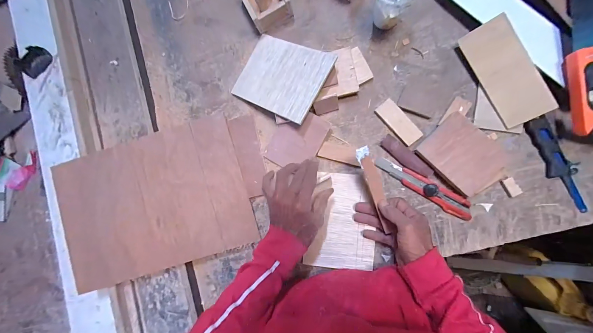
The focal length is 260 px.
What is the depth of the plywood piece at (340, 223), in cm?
45.6
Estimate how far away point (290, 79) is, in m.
0.458
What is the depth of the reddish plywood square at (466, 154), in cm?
41.5
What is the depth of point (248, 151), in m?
0.487
